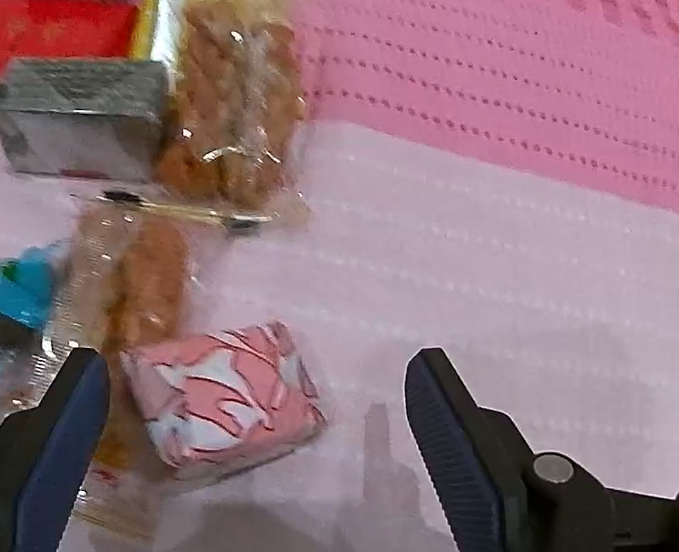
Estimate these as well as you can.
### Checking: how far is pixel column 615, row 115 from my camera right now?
23.1 cm

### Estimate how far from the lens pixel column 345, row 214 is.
18.5 cm

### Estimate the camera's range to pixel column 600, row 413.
16.6 cm

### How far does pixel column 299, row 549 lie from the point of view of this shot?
13.6 cm

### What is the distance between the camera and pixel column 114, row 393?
13.0 cm

